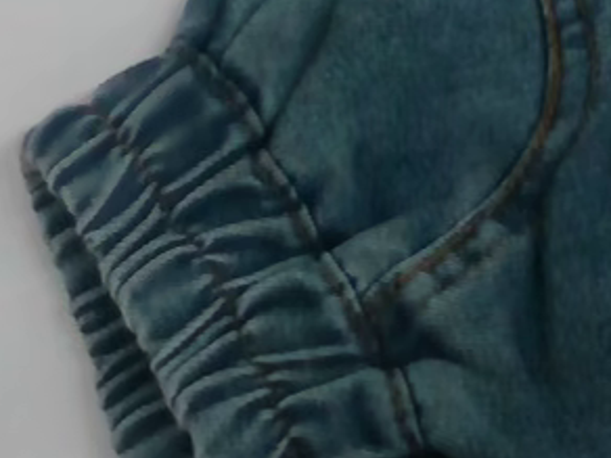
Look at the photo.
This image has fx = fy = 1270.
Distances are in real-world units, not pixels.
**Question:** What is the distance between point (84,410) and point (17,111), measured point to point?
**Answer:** 6.9 cm

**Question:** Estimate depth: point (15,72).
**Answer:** 28.7 cm

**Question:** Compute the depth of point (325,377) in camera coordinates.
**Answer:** 24.7 cm

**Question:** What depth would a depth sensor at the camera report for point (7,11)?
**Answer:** 29.1 cm

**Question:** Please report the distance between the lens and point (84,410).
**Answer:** 26.5 cm

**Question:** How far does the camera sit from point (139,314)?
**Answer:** 25.5 cm

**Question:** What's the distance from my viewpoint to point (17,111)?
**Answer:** 28.4 cm

